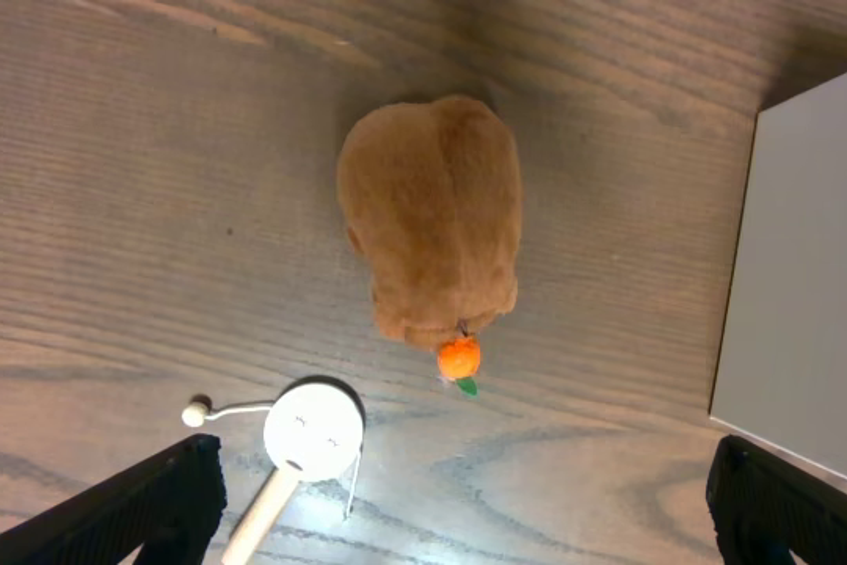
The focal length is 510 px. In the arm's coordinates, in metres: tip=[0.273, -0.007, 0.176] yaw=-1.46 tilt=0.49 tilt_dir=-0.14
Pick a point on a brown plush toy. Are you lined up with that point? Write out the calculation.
Brown plush toy: pixel (428, 174)
Where the gripper would land: (410, 350)
Error right in the picture ≈ 0.002 m
Error up in the picture ≈ 0.078 m
Picture right, in the arm's axes = (cos(yaw), sin(yaw)) = (cos(-1.46), sin(-1.46)) = (0.111, -0.994)
Picture up, in the arm's axes = (-sin(yaw), cos(yaw)) = (0.994, 0.111)
Move = error right × picture right + error up × picture up = 0.002 × (0.111, -0.994) + 0.078 × (0.994, 0.111) = (0.078, 0.007) m
Target = tip + move = (0.273, -0.007) + (0.078, 0.007) = (0.351, 0.000) m
Distance to move = √(0.078² + 0.007²) = 0.078 m
Lined up (within 0.02 m)? 0.078 ≥ 0.02, so no
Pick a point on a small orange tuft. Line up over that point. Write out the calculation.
Small orange tuft: pixel (460, 353)
Where the gripper would land: (410, 350)
Error right in the picture ≈ 0.021 m
Error up in the picture ≈ 0.005 m
Picture right, in the arm's axes = (cos(yaw), sin(yaw)) = (cos(-1.46), sin(-1.46)) = (0.111, -0.994)
Picture up, in the arm's axes = (-sin(yaw), cos(yaw)) = (0.994, 0.111)
Move = error right × picture right + error up × picture up = 0.021 × (0.111, -0.994) + 0.005 × (0.994, 0.111) = (0.007, -0.020) m
Target = tip + move = (0.273, -0.007) + (0.007, -0.020) = (0.280, -0.027) m
Distance to move = √(0.007² + (-0.020)²) = 0.021 m
Lined up before moving (within 0.02 m)? 0.021 ≥ 0.02, so no
